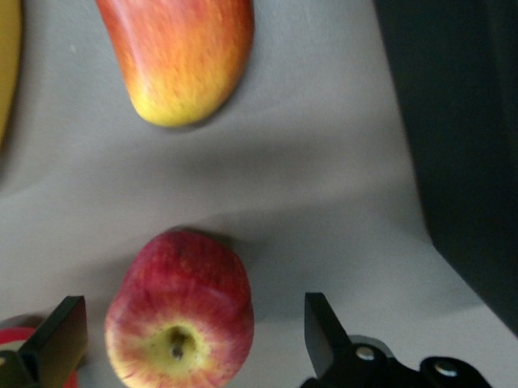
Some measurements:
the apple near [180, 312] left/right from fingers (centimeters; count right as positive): -0.6
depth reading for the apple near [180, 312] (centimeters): 15.2
